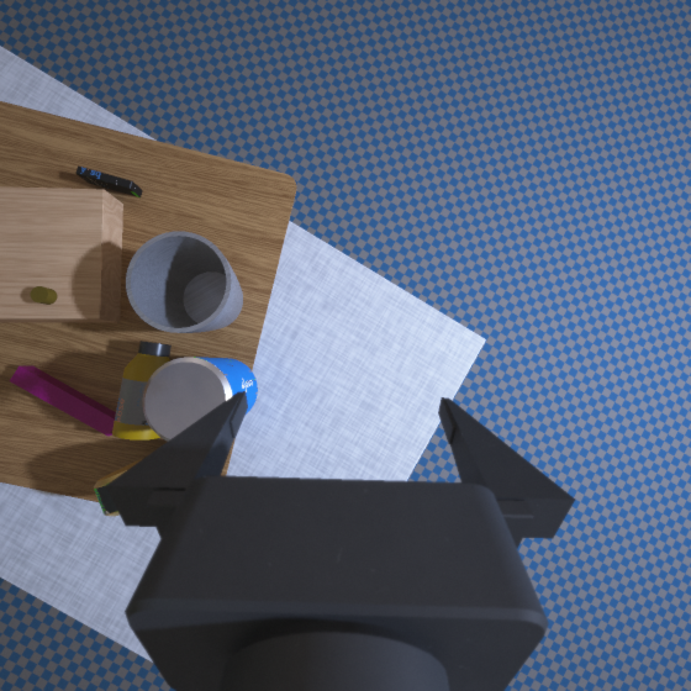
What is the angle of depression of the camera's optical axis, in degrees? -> 86 degrees
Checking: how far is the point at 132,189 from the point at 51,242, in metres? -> 0.100 meters
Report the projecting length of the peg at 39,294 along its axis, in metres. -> 0.012 meters
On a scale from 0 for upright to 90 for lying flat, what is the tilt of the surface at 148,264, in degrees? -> 5 degrees
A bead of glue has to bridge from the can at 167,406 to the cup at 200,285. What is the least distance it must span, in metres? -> 0.024 meters
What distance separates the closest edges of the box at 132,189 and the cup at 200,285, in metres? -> 0.106 meters
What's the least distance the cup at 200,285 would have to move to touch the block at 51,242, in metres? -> 0.062 meters
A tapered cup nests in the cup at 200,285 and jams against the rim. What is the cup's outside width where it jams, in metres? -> 0.085 meters
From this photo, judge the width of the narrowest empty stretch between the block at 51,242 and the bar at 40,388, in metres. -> 0.049 meters
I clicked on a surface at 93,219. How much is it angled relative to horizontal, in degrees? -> 0 degrees
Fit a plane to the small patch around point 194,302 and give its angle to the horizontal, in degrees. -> 0 degrees
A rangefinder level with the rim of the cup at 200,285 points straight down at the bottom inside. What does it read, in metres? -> 0.084 meters
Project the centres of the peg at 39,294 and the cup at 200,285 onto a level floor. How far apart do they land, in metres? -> 0.156 meters
